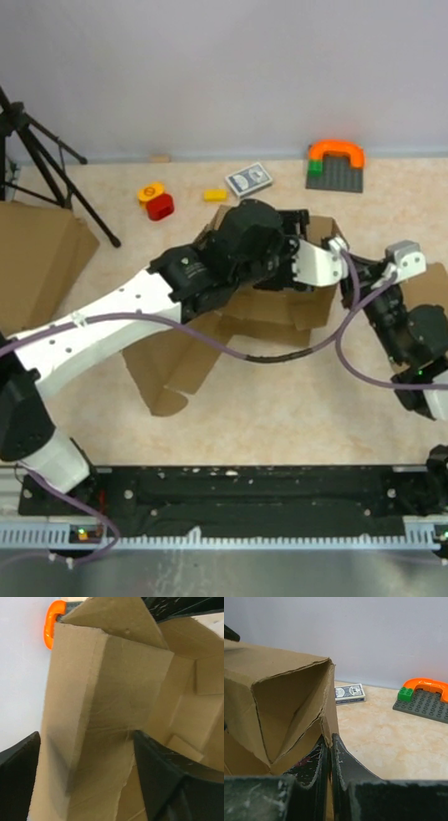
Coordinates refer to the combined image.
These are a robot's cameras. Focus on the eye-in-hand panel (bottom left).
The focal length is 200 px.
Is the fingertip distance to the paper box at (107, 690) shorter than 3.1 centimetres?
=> no
